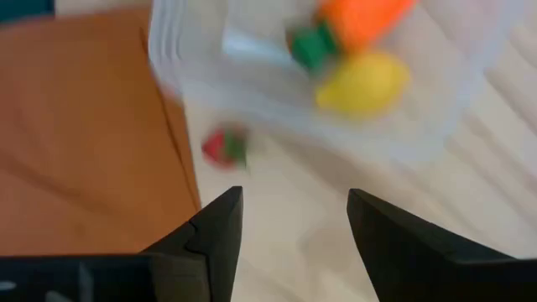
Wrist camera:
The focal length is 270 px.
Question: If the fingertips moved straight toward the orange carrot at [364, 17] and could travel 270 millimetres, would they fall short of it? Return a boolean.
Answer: False

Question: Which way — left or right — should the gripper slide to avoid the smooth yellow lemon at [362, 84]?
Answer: Left.

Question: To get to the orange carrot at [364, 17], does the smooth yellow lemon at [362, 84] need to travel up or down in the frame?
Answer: Up.

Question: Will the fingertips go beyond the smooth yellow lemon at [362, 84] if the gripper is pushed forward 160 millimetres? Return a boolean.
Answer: True

